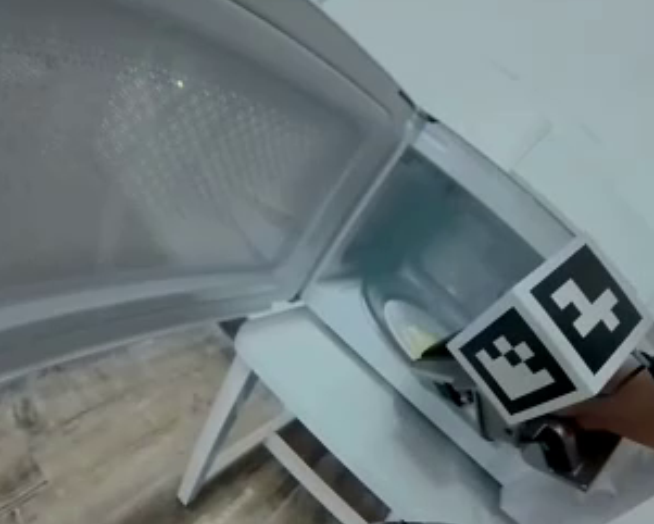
farther of the spot at (174, 357) and the spot at (170, 475) ... the spot at (174, 357)
the spot at (572, 81) depth (from camera) ... 48.3 cm
the spot at (203, 412) depth value ... 66.1 cm
the spot at (316, 472) observed depth ... 57.2 cm
foreground pick, the spot at (253, 244) vs the spot at (611, 164) ... the spot at (253, 244)
